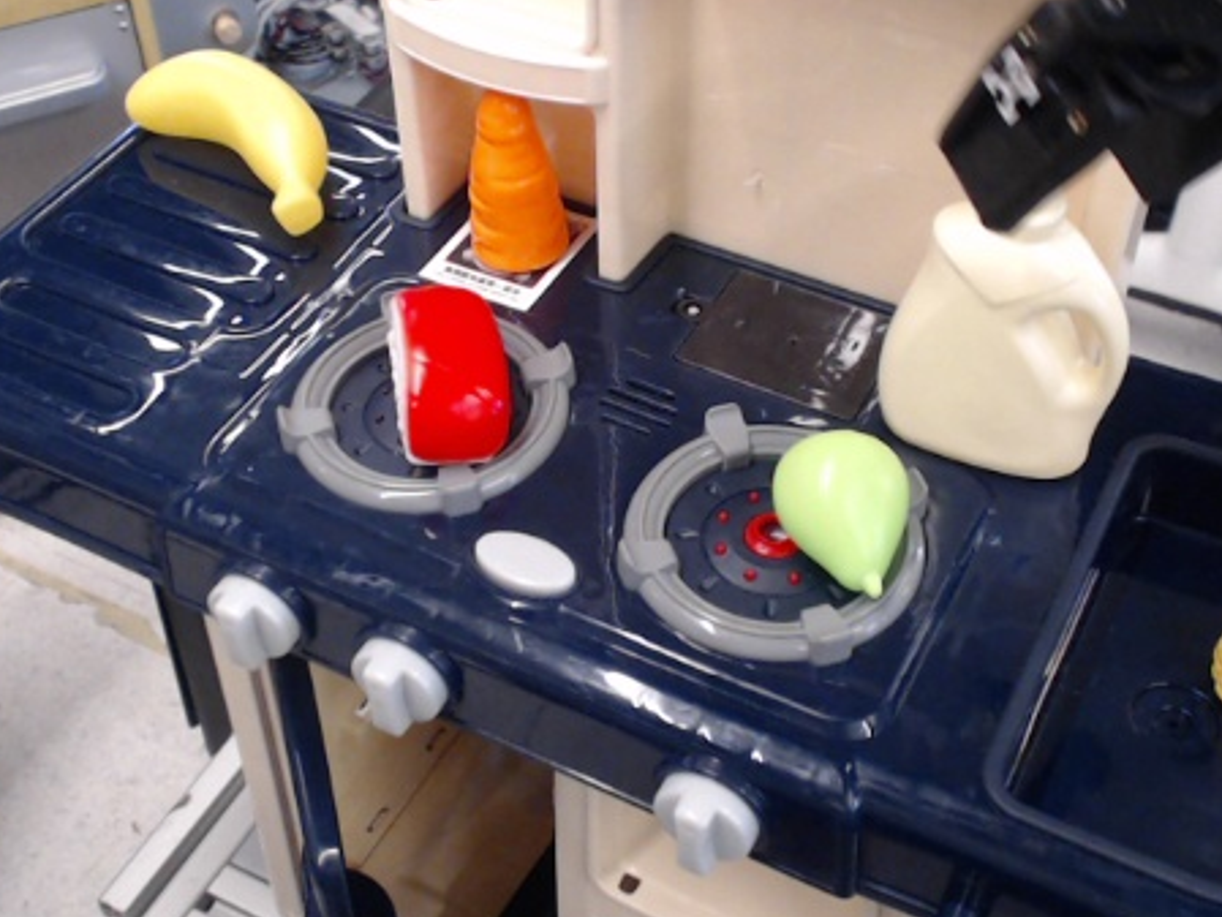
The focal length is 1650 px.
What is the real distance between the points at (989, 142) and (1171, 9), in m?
0.053
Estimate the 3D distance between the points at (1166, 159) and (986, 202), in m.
0.059
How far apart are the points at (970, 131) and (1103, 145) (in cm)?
3.6
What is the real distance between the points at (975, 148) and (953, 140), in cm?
0.5
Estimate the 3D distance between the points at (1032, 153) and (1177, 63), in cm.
3.3
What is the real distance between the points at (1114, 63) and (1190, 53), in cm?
3.3
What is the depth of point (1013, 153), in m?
0.345
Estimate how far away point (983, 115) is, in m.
0.349
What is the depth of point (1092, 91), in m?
0.314
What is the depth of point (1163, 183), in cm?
38.8
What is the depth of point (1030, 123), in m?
0.328
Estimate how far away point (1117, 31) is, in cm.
29.7
